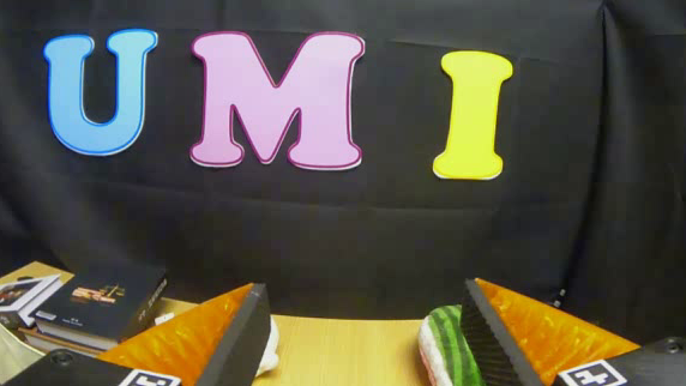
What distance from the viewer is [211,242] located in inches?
33.60

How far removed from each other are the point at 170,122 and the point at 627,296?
1172 mm

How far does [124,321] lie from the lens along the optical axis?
0.500 m

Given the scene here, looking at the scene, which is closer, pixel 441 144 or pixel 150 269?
pixel 150 269

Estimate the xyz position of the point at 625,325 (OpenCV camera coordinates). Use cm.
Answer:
(67.4, 41.6, 74.0)

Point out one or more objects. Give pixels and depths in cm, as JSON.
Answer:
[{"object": "shoe", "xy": [457, 373], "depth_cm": 41.6}]

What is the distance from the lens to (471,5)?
2.565 ft

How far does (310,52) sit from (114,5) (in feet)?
1.645

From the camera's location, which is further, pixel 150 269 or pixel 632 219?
pixel 632 219

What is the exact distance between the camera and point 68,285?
562 mm

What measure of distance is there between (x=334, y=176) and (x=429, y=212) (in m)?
0.236

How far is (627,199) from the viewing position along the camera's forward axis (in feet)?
2.645

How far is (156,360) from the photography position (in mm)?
95

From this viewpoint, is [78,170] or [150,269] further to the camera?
[78,170]

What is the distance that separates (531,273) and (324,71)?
78.4 cm

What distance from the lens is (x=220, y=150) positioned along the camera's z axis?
807 millimetres

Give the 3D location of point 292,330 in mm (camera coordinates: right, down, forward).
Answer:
(-98, 303, 708)

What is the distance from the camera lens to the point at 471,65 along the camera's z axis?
2.666ft
